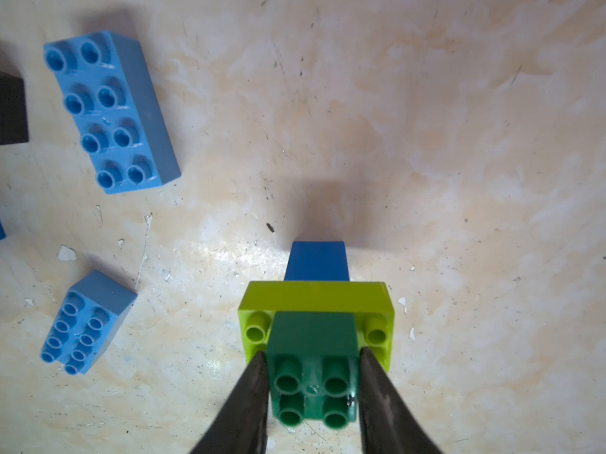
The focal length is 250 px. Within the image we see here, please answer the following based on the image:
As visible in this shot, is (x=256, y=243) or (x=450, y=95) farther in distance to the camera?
(x=256, y=243)

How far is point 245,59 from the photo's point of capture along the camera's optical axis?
0.12 metres

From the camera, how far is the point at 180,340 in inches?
7.68

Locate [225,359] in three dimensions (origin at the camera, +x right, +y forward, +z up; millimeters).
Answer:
(-59, 199, -94)

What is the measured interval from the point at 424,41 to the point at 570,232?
13.4 cm

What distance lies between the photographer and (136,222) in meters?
0.16

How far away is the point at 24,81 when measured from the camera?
135 millimetres

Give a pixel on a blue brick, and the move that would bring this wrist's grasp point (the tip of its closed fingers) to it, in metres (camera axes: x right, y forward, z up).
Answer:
[317,261], offset (0.004, 0.043, 0.031)

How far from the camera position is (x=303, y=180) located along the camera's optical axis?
0.14 m

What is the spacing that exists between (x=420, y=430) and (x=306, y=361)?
3.6 centimetres

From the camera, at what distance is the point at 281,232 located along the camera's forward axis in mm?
157

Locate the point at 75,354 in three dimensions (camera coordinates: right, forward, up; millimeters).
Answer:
(-149, 175, -78)

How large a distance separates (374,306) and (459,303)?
10.4 centimetres

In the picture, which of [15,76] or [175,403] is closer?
[15,76]

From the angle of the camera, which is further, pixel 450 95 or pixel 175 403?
pixel 175 403

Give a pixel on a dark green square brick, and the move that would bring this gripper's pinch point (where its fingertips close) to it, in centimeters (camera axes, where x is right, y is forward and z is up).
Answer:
(313, 350), offset (0.0, -1.2, 1.0)

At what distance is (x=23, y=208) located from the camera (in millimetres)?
163

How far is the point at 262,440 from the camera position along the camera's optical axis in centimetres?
8.5

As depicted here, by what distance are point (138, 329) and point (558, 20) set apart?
297mm
